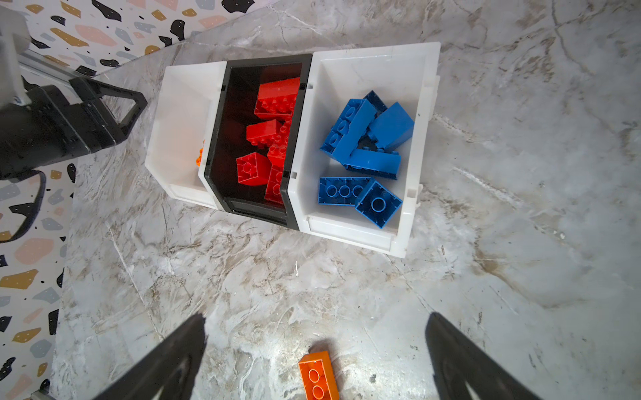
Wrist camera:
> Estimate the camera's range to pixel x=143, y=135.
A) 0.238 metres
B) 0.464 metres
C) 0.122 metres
B
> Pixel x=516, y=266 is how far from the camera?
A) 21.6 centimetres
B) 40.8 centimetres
A
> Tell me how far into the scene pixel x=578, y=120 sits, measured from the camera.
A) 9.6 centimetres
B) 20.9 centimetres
B
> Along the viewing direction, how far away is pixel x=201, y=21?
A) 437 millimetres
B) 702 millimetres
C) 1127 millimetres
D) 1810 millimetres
A
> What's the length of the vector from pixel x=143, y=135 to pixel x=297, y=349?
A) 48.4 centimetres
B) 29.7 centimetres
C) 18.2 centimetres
A
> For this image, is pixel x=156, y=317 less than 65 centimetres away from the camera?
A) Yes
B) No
A
